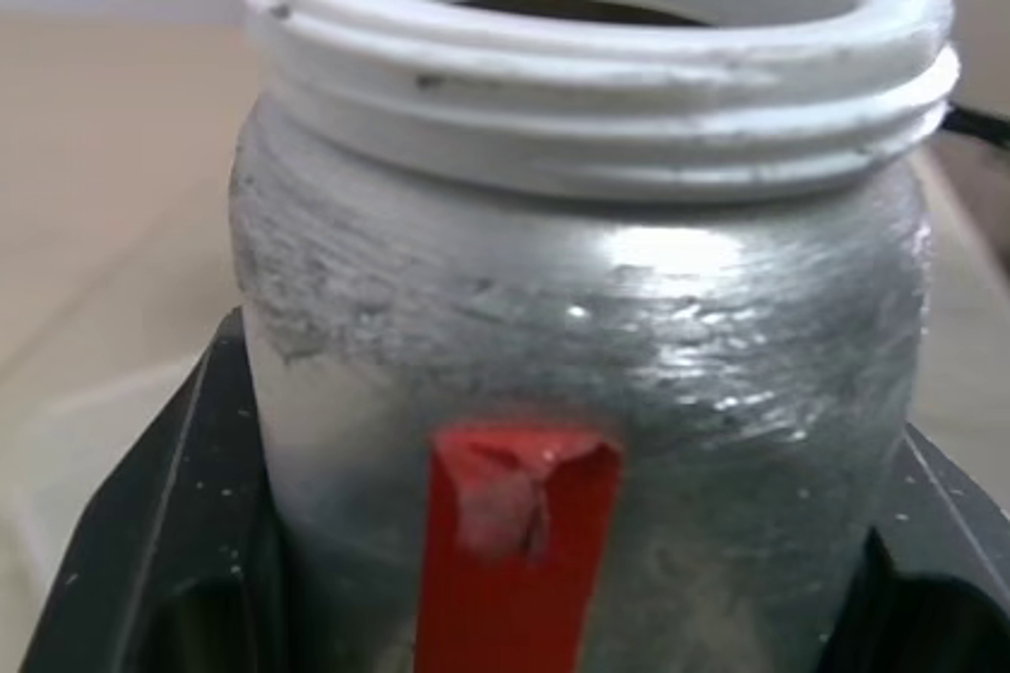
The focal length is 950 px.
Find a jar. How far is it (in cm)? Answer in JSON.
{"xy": [643, 231], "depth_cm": 5.2}
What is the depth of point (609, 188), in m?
0.051
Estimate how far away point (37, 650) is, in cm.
5.6
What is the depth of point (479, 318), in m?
0.053
